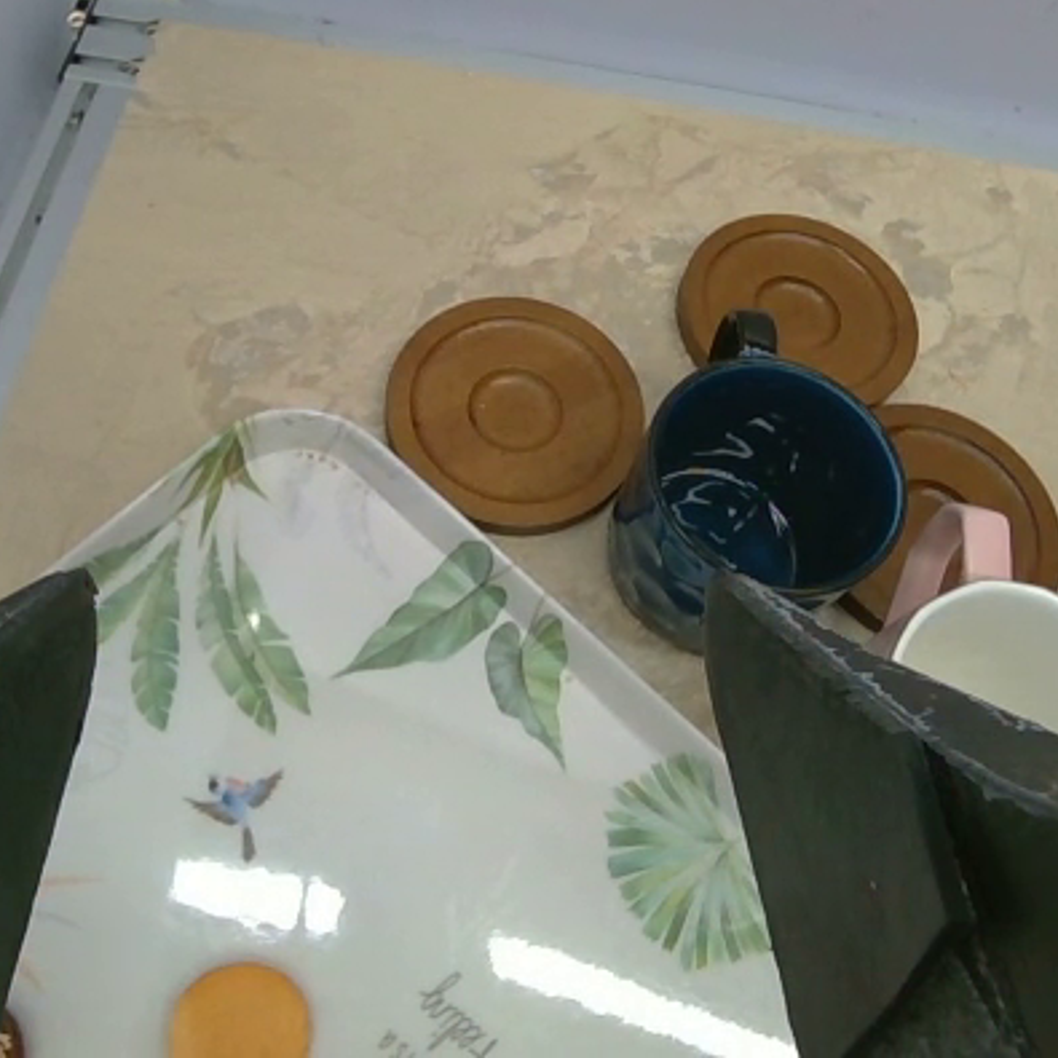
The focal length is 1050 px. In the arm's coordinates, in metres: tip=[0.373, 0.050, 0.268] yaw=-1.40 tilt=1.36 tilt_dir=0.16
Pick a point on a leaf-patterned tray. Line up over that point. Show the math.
Leaf-patterned tray: at (368, 775)
Spot straight below the gripper: (377, 842)
Error right in the picture ≈ -0.003 m
Error up in the picture ≈ 0.022 m
Picture right, in the arm's axes = (cos(yaw), sin(yaw)) = (cos(-1.40), sin(-1.40)) = (0.170, -0.985)
Picture up, in the arm's axes = (-sin(yaw), cos(yaw)) = (0.985, 0.170)
Move = error right × picture right + error up × picture up = -0.003 × (0.170, -0.985) + 0.022 × (0.985, 0.170) = (0.021, 0.007) m
Goal = tip + move = (0.373, 0.050) + (0.021, 0.007) = (0.394, 0.057) m
Length of the move = √(0.021² + 0.007²) = 0.022 m
Already lined up (within 0.02 m)? 0.022 ≥ 0.02, so no
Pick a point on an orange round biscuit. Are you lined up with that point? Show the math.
Orange round biscuit: at (242, 1011)
Spot straight below the gripper: (377, 842)
Error right in the picture ≈ -0.040 m
Error up in the picture ≈ -0.052 m
Picture right, in the arm's axes = (cos(yaw), sin(yaw)) = (cos(-1.40), sin(-1.40)) = (0.170, -0.985)
Picture up, in the arm's axes = (-sin(yaw), cos(yaw)) = (0.985, 0.170)
Move = error right × picture right + error up × picture up = -0.040 × (0.170, -0.985) + (-0.052) × (0.985, 0.170) = (-0.058, 0.031) m
Goal = tip + move = (0.373, 0.050) + (-0.058, 0.031) = (0.315, 0.081) m
Length of the move = √((-0.058)² + 0.031²) = 0.066 m
Lined up (within 0.02 m)? 0.066 ≥ 0.02, so no
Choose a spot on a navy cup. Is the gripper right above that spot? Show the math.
Navy cup: at (767, 475)
Spot straight below the gripper: (377, 842)
Error right in the picture ≈ 0.146 m
Error up in the picture ≈ 0.129 m
Picture right, in the arm's axes = (cos(yaw), sin(yaw)) = (cos(-1.40), sin(-1.40)) = (0.170, -0.985)
Picture up, in the arm's axes = (-sin(yaw), cos(yaw)) = (0.985, 0.170)
Move = error right × picture right + error up × picture up = 0.146 × (0.170, -0.985) + 0.129 × (0.985, 0.170) = (0.152, -0.122) m
Goal = tip + move = (0.373, 0.050) + (0.152, -0.122) = (0.525, -0.072) m
Length of the move = √(0.152² + (-0.122)²) = 0.195 m
Lined up (within 0.02 m)? 0.195 ≥ 0.02, so no
